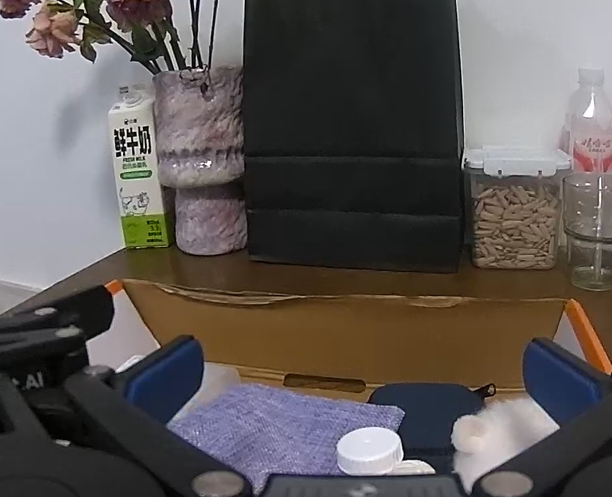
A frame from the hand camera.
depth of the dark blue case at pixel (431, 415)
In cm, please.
around 24.9 centimetres
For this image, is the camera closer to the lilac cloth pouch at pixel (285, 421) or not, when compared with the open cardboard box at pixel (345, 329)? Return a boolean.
true
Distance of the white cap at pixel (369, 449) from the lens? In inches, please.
around 8.0 inches
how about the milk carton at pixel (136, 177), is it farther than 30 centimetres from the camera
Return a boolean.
true
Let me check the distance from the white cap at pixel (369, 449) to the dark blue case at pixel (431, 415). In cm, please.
around 5.9 centimetres
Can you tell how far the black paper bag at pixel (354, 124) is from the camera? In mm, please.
around 519 millimetres
